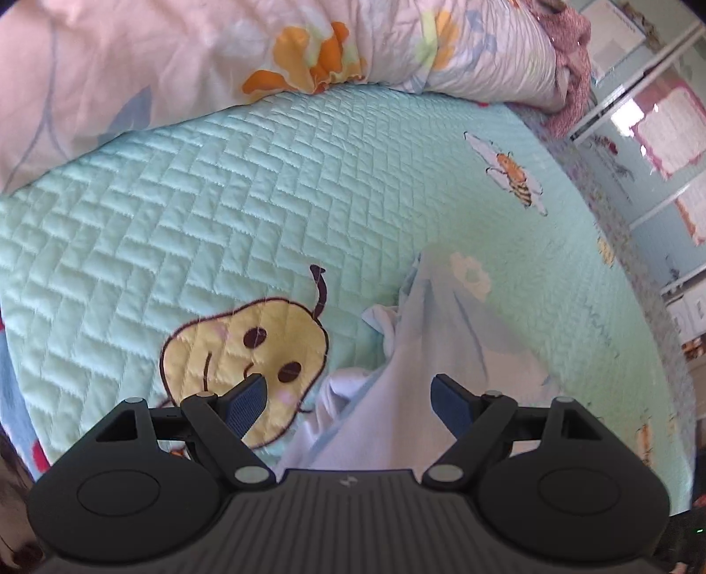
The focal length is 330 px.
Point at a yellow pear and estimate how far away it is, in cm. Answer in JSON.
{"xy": [247, 358], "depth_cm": 16.6}
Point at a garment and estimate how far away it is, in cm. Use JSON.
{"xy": [441, 353], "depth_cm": 19.9}
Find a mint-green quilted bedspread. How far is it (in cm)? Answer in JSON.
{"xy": [221, 199], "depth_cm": 19.6}
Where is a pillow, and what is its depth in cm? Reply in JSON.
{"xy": [177, 58], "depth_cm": 14.4}
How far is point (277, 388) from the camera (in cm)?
16.7
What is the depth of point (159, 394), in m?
0.136
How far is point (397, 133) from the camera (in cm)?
32.8
